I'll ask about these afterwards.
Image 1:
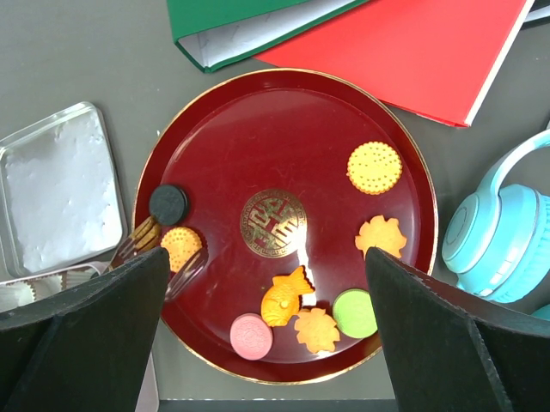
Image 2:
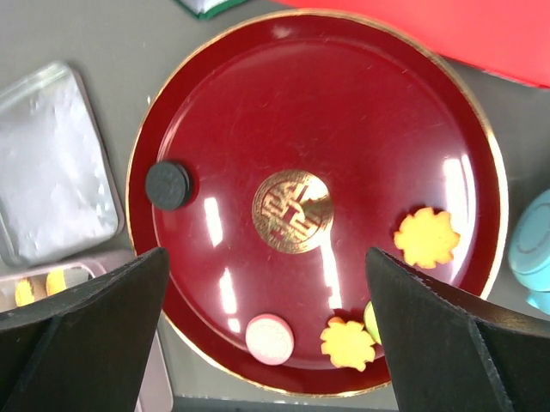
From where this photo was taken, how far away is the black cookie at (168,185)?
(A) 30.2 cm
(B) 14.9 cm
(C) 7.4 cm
A
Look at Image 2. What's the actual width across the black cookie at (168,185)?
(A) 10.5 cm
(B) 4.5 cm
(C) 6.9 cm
B
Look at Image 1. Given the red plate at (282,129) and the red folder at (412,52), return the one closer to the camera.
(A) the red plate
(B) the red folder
B
